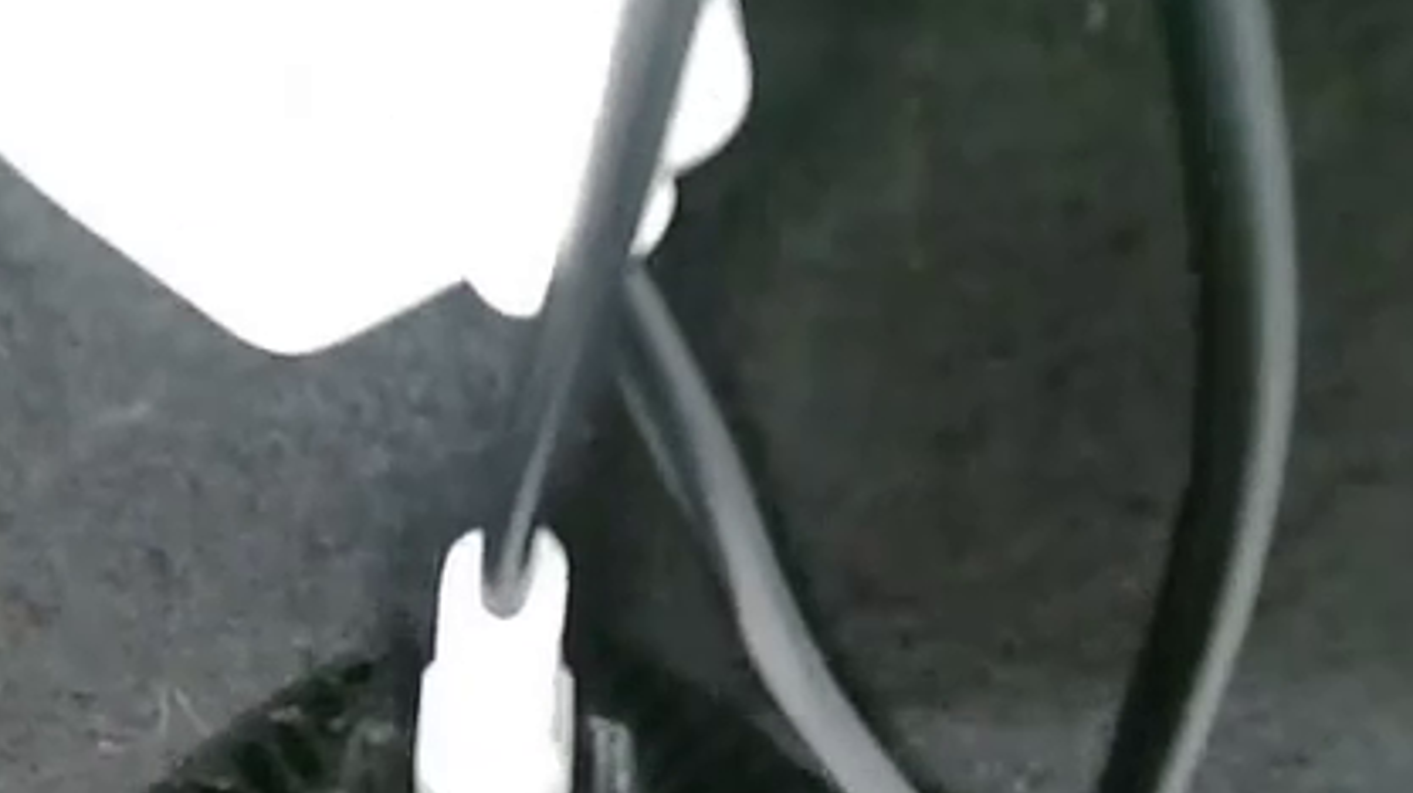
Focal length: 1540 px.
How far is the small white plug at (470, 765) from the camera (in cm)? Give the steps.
Physical size ~ 1.2 cm
Edge pixels: (415, 765), (574, 765)
Apparent size = 574 - 415 = 159 px
Distance from the camera = focal length * physical size / apparent size = 1540 * 1.2 / 159 = 11.6 cm
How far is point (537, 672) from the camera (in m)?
0.111
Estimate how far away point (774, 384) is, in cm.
9.8
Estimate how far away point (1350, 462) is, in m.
0.100
